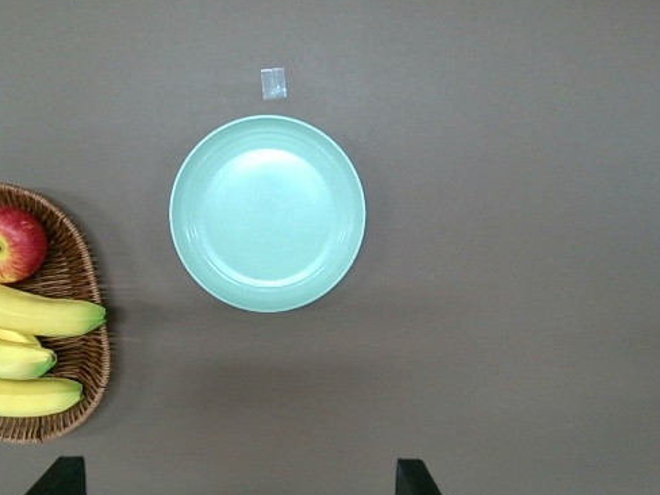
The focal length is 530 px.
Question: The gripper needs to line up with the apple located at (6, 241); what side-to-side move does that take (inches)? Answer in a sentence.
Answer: Relative to the jaws, the side-to-side position of the apple located at (6, 241) is 9.7 in left.

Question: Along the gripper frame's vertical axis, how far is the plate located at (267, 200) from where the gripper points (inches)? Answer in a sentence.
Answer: For the arm to point straight at the plate located at (267, 200), its up/down shift in the end effector's frame is 4.0 in up.

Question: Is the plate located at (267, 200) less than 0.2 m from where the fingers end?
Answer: no

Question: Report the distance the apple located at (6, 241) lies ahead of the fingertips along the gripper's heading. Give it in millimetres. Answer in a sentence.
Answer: The remaining forward travel before the fingers are even with the apple located at (6, 241) is 339 mm.

